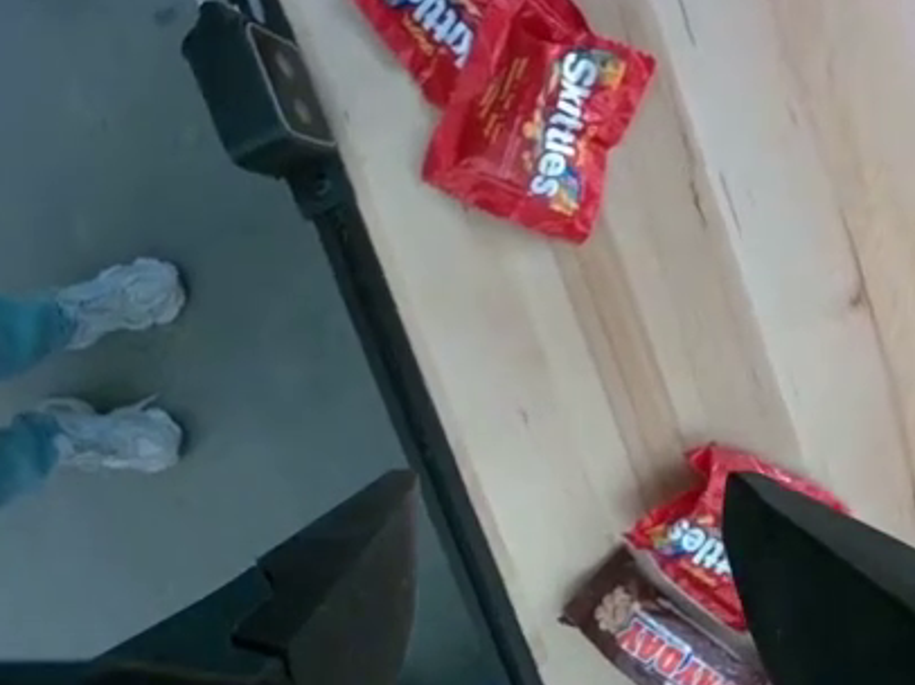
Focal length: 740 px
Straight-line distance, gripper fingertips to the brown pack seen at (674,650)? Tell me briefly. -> From the fingertips, the distance to the brown pack seen at (674,650) comes to 220 millimetres.
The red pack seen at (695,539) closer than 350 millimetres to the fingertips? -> yes
